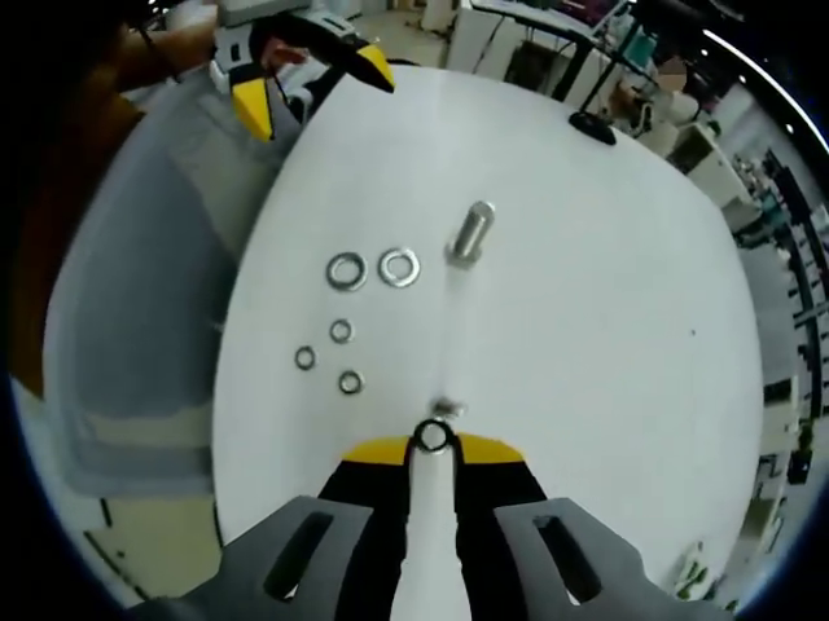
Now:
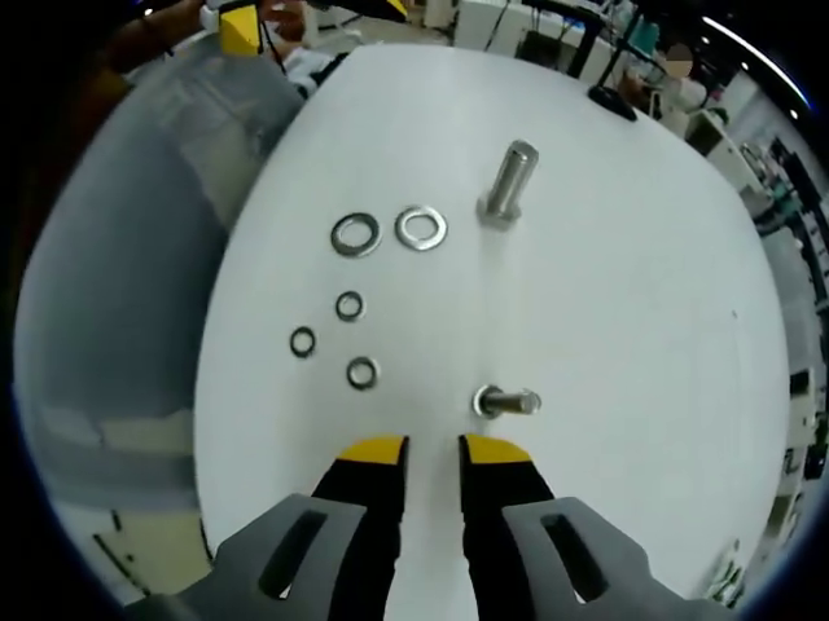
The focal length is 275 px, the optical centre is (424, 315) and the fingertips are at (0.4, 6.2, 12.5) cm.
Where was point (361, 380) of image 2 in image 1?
[350, 388]
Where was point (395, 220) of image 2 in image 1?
[378, 260]
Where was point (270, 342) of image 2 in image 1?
[277, 358]
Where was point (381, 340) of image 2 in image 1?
[367, 359]
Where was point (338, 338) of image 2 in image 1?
[333, 356]
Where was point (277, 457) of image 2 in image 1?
[285, 450]
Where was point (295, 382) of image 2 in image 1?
[299, 390]
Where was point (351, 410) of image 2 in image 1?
[343, 411]
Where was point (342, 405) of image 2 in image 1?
[336, 407]
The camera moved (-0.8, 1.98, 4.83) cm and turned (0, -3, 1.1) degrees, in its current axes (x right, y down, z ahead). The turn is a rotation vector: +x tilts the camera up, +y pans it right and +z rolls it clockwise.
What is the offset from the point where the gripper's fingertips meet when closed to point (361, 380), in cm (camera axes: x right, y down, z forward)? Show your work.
Match in image 1: (350, 388)
Lens distortion: small
Without the rotation = (350, 388) rotated by (0, 3, -1.1) degrees = (367, 388)
Parallax in y = 388 - 380 = 8 px, too small to triangulate
Depth ≈ 15.1 cm
Right of the camera ≈ -3.6 cm
Down from the camera ≈ 3.7 cm
Offset = (right, down, depth) - fingertips = (-3.6, 3.7, 15.1) - (0.4, 6.2, 12.5) = (-4.0, -2.5, 2.6) cm
If I closed now, would that point be between the fingertips? no
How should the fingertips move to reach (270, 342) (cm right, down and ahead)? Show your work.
Match in image 1: (277, 358)
Lens distortion: large, but it has little effect on this depth
Without the rotation = (277, 358) rotated by (0, 3, -1.1) degrees = (296, 359)
Parallax in x = 296 - 270 = 26 px
Pixels from centre = 296 - 424 = -128 px
Depth = (focal length * move right - pixels from centre * move ahead) / parallax = (275 * (-0.8) - (-128) * 4.83) / 26 = (-220 - (-618.24)) / 26 = 398.24 / 26 = 15.3 cm
Right of the camera ≈ -9.7 cm
Down from the camera ≈ 1.7 cm
Offset = (right, down, depth) - fingertips = (-9.7, 1.7, 15.3) - (0.4, 6.2, 12.5) = (-10.1, -4.5, 2.8) cm
If I closed now, would that point be between the fingertips? no
